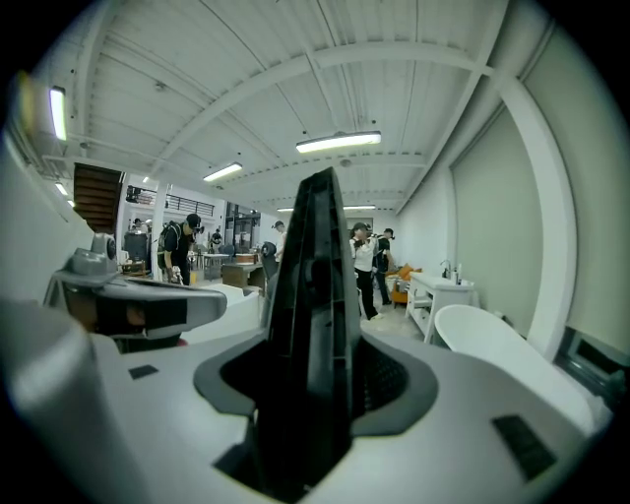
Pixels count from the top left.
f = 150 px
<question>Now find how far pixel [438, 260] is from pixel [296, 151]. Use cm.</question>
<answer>319.5 cm</answer>
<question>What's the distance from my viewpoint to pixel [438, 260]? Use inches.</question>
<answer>83.2 in</answer>
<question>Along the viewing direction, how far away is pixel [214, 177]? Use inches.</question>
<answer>102.9 in</answer>
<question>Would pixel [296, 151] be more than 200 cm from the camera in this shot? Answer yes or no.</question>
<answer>Yes</answer>
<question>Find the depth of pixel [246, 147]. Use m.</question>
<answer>2.211 m</answer>
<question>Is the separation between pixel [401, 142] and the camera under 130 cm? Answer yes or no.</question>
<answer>No</answer>
